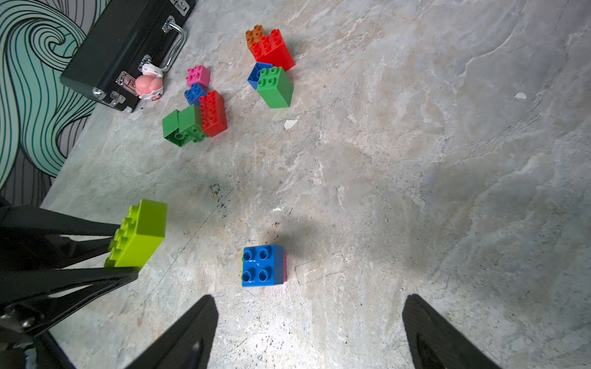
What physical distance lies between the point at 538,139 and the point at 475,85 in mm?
76

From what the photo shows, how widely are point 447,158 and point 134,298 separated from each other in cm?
42.6

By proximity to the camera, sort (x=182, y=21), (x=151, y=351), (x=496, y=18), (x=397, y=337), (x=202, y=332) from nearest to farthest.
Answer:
(x=151, y=351), (x=202, y=332), (x=397, y=337), (x=496, y=18), (x=182, y=21)

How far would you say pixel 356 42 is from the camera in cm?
29.8

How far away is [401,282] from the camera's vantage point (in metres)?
0.195

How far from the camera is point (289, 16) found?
367 millimetres

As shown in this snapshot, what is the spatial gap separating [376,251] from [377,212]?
0.037 metres

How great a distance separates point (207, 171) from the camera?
0.329 m

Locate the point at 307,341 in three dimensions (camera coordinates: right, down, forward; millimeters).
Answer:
(12, 144, 210)

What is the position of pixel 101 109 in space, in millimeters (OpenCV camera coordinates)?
(-441, -159, 512)

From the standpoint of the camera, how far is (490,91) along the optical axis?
0.703ft

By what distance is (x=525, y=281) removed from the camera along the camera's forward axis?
0.163 metres

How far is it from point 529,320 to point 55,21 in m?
0.906

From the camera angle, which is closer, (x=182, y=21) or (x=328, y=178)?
(x=328, y=178)

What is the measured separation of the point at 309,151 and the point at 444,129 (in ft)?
0.489

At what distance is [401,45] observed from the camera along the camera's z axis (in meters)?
0.270

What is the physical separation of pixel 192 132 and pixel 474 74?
1.228ft

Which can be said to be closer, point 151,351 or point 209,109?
point 151,351

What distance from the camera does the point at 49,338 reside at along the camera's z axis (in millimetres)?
357

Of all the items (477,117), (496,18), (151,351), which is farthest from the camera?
(496,18)

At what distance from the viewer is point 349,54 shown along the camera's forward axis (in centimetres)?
29.6

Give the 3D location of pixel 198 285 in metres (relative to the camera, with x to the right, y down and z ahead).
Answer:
(-0.120, 0.118, 0.274)

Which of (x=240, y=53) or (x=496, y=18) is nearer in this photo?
(x=496, y=18)
